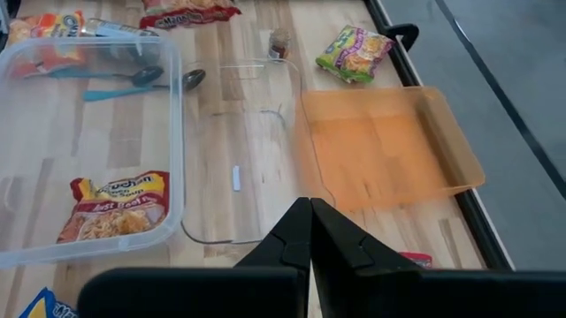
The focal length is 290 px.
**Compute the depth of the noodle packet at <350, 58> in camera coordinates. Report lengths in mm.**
543 millimetres

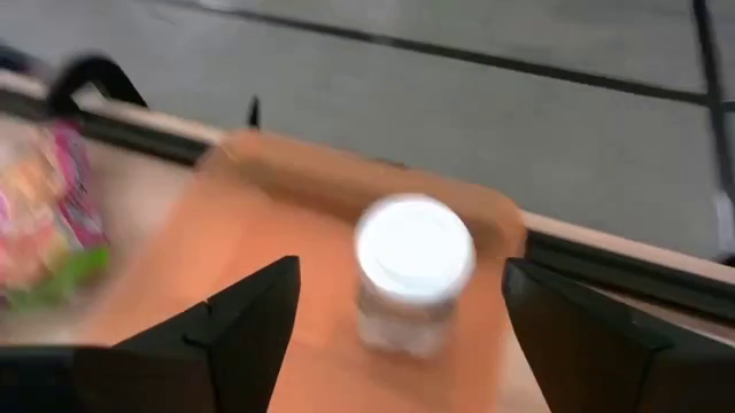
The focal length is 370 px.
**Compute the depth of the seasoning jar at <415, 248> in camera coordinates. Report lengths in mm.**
145 millimetres

